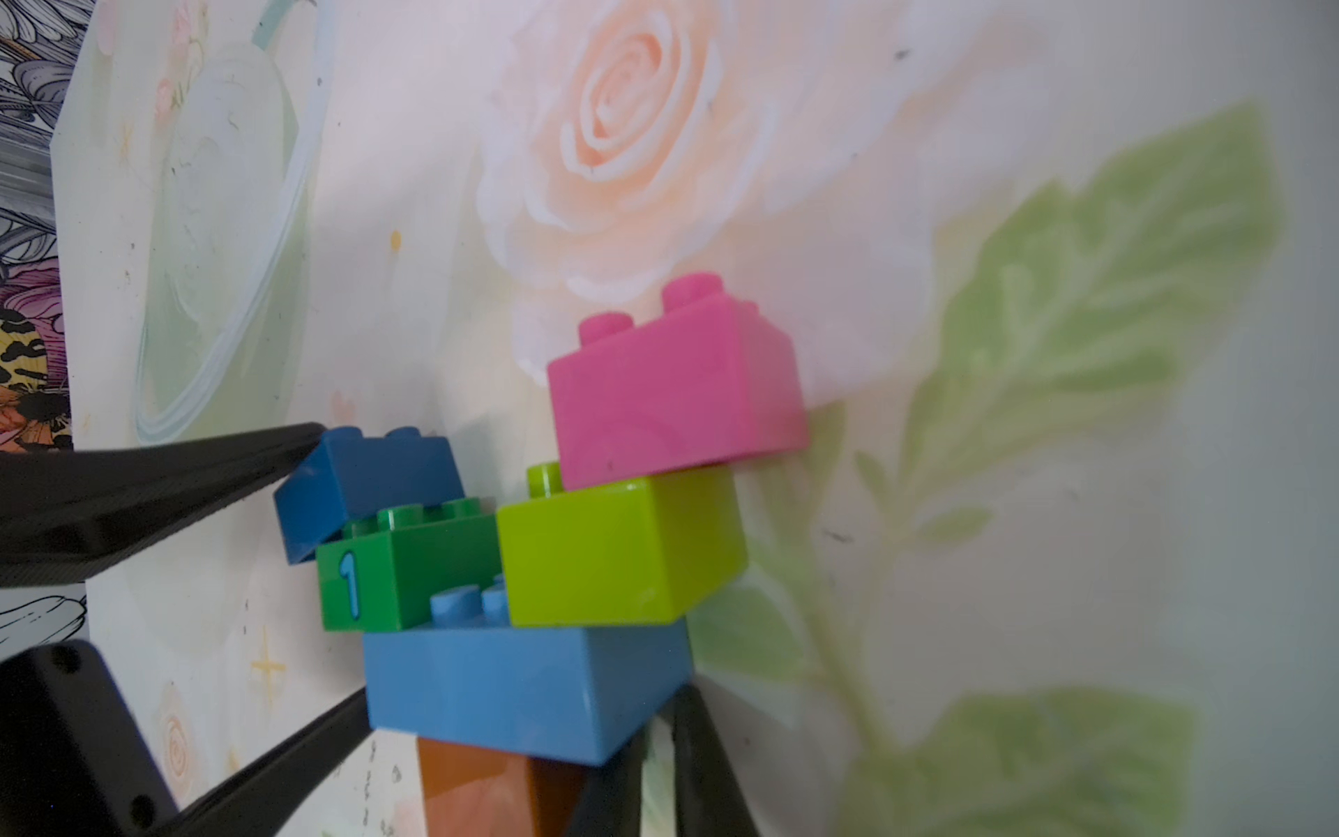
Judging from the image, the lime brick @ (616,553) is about 0.043 meters long.
